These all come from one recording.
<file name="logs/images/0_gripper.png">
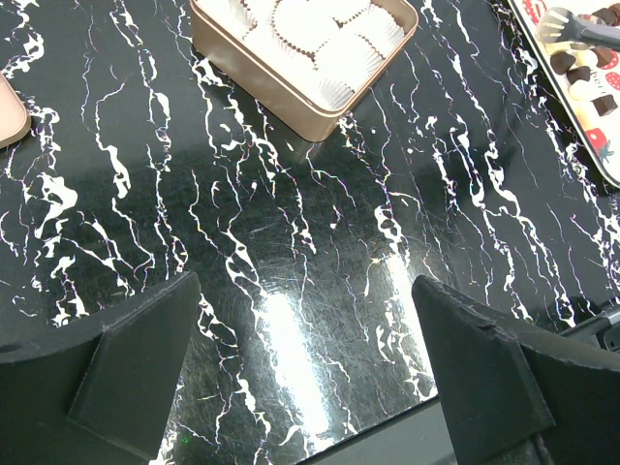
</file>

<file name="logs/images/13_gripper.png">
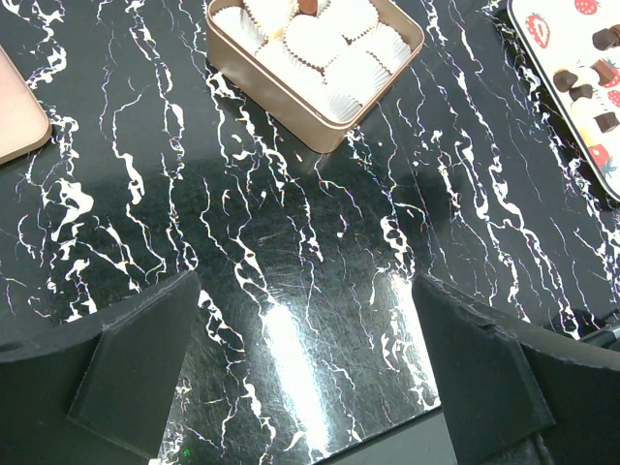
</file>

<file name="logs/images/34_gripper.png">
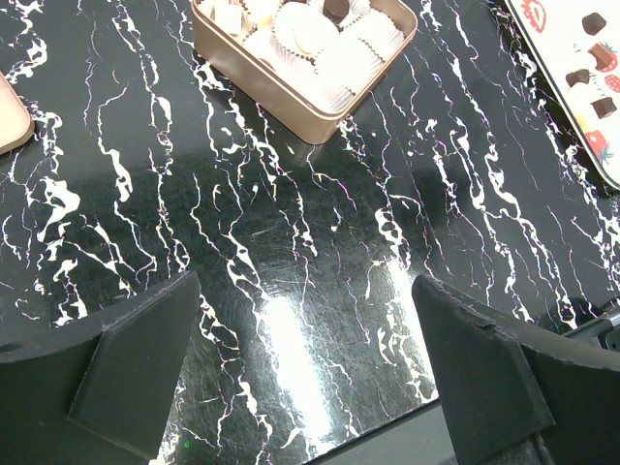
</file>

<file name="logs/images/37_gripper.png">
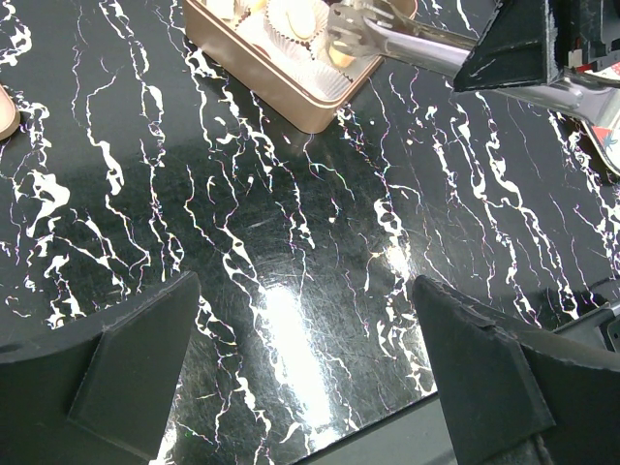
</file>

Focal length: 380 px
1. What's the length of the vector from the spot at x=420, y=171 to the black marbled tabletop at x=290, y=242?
0.174 m
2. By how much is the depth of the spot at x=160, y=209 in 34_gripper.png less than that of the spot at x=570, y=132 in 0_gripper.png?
0.164 m
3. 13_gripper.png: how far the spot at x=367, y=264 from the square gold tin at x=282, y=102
0.190 m
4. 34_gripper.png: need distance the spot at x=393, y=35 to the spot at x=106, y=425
0.472 m
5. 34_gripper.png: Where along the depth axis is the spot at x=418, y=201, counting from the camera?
0.429 m
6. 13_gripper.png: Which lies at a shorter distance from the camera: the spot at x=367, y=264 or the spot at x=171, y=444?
the spot at x=171, y=444
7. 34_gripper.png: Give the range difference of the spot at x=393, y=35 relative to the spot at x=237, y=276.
0.081 m
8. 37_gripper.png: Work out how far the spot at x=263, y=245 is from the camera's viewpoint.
0.361 m
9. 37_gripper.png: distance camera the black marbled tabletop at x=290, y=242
0.369 m
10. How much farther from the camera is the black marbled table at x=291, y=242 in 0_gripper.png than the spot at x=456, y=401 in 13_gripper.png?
0.265 m
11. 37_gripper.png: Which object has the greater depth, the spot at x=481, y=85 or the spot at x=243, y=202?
the spot at x=243, y=202
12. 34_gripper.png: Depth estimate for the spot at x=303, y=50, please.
0.398 m
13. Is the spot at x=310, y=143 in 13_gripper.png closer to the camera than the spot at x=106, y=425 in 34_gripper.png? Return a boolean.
false
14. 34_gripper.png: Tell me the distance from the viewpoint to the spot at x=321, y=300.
0.372 m
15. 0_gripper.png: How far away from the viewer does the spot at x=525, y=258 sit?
0.449 m
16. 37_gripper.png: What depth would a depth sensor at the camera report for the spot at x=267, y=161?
0.381 m
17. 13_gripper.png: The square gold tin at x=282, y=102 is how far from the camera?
0.384 m
